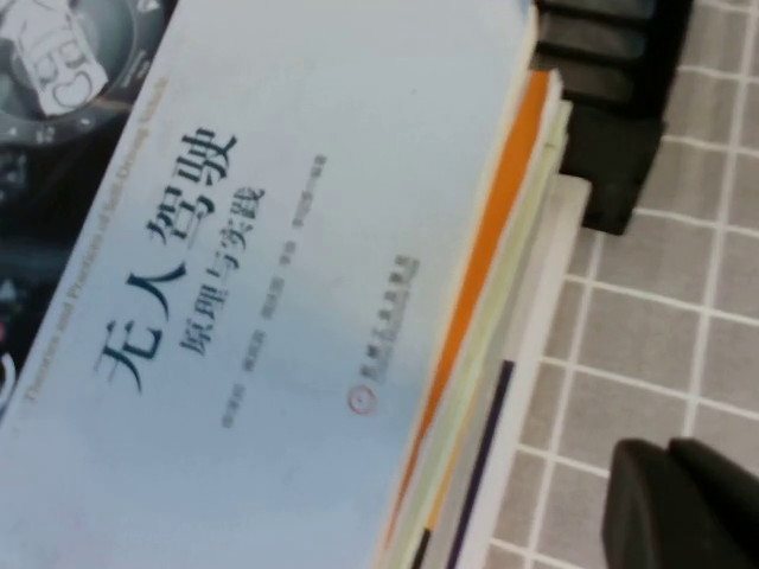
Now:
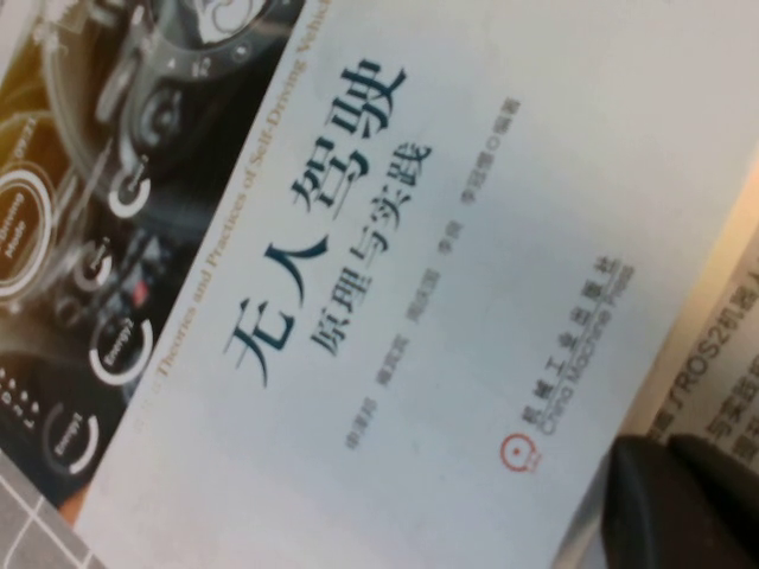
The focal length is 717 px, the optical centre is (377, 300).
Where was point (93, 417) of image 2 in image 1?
out of view
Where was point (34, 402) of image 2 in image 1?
out of view
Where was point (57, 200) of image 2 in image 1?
out of view
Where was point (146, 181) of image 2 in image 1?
out of view
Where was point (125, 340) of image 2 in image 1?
out of view
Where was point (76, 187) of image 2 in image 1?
out of view
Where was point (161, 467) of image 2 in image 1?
out of view
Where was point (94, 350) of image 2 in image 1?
out of view
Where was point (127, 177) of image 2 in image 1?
out of view
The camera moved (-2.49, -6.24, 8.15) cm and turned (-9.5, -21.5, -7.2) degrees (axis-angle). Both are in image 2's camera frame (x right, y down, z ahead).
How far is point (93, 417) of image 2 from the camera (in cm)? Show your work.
In image 1: out of view, so can't triangulate
Estimated depth ≈ 20.1 cm
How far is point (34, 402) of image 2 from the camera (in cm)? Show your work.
In image 1: out of view, so can't triangulate
Estimated depth ≈ 21.5 cm
